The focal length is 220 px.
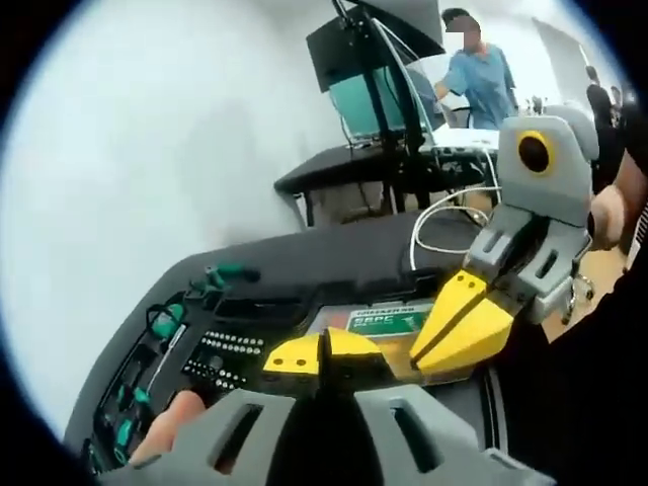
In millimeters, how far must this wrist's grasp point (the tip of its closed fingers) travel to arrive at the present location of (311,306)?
55

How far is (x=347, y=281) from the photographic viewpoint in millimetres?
191

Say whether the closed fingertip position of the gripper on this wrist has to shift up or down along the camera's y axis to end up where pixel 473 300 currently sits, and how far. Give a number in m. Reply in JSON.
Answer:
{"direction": "up", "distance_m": 0.022}

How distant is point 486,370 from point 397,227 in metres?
0.250

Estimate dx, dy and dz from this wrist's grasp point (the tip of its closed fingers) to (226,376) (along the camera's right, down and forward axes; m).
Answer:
(-0.078, 0.055, 0.008)

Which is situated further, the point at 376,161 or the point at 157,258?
the point at 376,161

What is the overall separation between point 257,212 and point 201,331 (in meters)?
0.793

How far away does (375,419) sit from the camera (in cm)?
4.2

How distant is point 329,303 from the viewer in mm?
176

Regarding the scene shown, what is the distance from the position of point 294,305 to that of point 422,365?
13.0 cm

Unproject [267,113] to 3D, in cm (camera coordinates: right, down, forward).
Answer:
(-34.4, -73.2, 102.6)

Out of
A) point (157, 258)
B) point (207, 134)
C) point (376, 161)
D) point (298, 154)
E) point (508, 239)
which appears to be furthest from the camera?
point (298, 154)

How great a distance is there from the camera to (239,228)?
79.6cm

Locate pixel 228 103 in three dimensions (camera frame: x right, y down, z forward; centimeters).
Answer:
(-44.1, -61.3, 72.4)

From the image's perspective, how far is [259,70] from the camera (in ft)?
3.019

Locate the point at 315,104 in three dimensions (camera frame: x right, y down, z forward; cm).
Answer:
(-12.2, -128.7, 170.3)

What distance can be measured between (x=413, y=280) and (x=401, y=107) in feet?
1.477

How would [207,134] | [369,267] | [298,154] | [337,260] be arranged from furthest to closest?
[298,154]
[207,134]
[337,260]
[369,267]

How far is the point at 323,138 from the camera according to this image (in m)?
1.792

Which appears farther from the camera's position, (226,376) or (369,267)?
(369,267)

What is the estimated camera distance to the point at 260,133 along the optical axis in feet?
3.175

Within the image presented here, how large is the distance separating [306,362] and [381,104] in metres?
0.770

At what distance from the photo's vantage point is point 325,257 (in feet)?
0.975

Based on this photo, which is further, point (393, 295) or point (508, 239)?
point (393, 295)

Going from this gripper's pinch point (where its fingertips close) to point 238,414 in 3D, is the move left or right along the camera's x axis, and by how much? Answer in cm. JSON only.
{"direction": "left", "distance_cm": 2.4}

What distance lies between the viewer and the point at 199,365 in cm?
14.4

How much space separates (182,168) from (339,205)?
1.044 m
